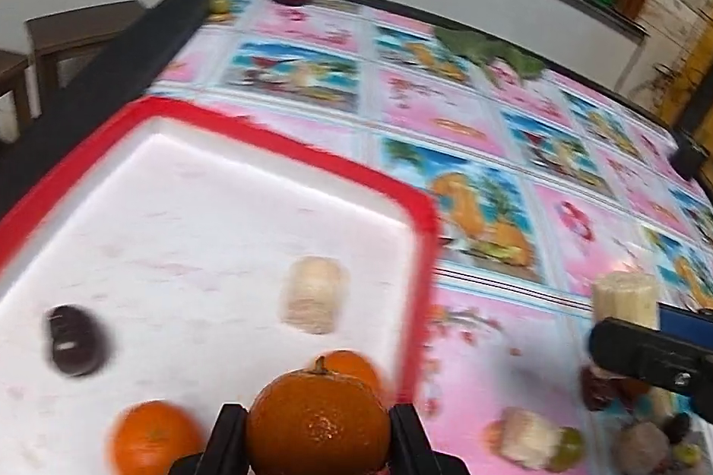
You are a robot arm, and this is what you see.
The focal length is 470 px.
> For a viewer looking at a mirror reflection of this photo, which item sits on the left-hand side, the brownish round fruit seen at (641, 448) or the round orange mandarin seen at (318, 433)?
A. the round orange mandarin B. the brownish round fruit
B
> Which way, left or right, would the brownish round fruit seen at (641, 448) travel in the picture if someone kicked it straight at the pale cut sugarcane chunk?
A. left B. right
A
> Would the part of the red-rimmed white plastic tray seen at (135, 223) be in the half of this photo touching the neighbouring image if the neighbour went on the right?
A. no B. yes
A
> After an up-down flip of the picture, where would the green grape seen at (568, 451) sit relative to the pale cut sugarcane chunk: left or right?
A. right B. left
A
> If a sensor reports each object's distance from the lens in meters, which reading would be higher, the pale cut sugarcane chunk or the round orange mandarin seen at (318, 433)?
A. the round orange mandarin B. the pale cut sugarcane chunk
B
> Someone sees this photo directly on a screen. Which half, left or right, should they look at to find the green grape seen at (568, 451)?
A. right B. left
A
